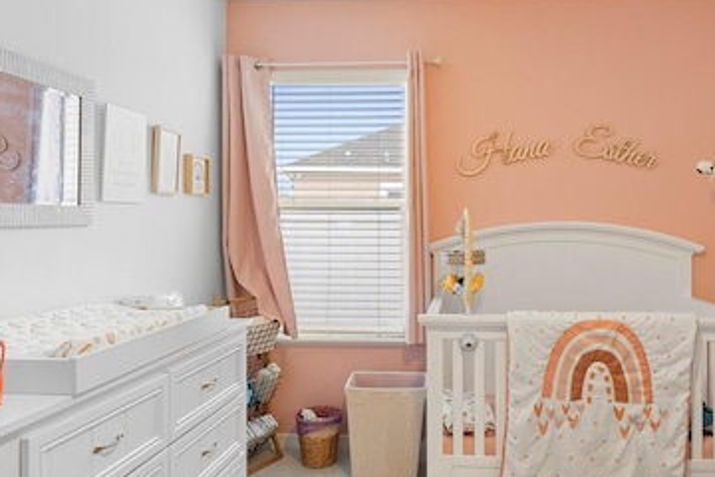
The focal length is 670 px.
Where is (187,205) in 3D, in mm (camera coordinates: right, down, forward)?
(-769, -149, 3237)

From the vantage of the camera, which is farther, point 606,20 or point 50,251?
point 606,20

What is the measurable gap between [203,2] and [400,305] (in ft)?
5.81

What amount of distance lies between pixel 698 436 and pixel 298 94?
2505mm

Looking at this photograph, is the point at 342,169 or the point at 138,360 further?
the point at 342,169

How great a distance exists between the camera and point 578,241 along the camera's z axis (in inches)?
131

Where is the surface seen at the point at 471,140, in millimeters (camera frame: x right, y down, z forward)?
(601, -510, 3462)

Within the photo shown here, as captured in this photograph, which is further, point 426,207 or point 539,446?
point 426,207

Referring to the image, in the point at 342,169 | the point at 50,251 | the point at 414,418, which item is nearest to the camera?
the point at 50,251

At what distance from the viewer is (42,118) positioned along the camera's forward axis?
2.19 meters

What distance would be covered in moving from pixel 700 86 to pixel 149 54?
2595 millimetres

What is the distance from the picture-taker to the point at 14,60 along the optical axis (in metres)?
2.06

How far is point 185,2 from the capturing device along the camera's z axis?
10.4 feet

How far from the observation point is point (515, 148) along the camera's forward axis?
341cm

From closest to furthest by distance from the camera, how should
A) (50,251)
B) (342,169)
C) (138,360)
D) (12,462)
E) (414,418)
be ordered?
(12,462)
(138,360)
(50,251)
(414,418)
(342,169)

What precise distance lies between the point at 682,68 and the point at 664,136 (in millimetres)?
350

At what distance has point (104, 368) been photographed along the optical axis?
1683mm

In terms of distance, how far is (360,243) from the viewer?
358cm

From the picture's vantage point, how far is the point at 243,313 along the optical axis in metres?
3.52

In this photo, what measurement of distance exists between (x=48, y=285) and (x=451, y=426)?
1554 millimetres

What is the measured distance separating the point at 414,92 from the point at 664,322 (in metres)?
1.68

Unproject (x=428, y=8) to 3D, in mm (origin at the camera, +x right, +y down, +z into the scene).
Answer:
(375, -1181, 3482)

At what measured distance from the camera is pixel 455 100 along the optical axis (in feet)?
11.4
